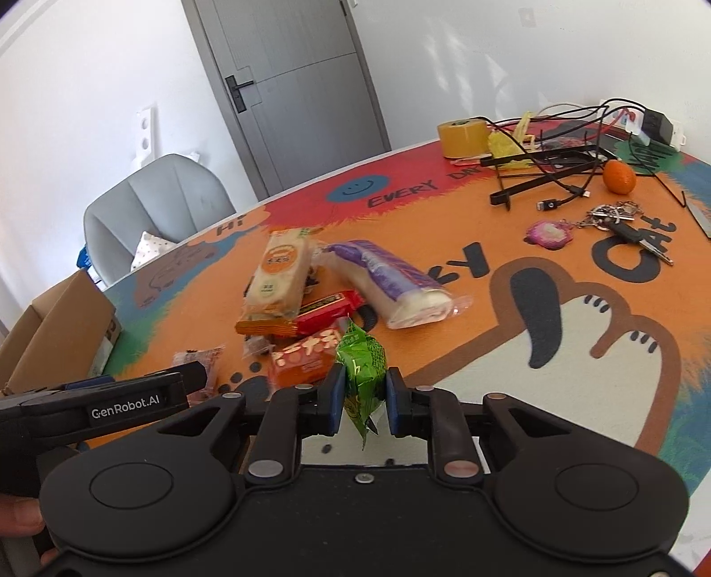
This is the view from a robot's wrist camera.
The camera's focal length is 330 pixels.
Point (263, 339) or point (565, 320): which one is farther away from the camera?
point (263, 339)
Estimate depth: point (414, 248). Measure in metres.
0.305
Does the camera see point (376, 458) from a shorter distance than point (128, 144)? Yes or no?
Yes.
Could you estimate how far point (437, 94) is from the camera? Measure in metres.
1.134
Judging from the image, how far is point (414, 248) from point (263, 339)? Measure in metres.
0.158
What's the range from the camera to point (116, 358)? Measure in metres.
0.316
Estimate the real-world distance between point (437, 94) and point (116, 358). Measure in metres.
1.326
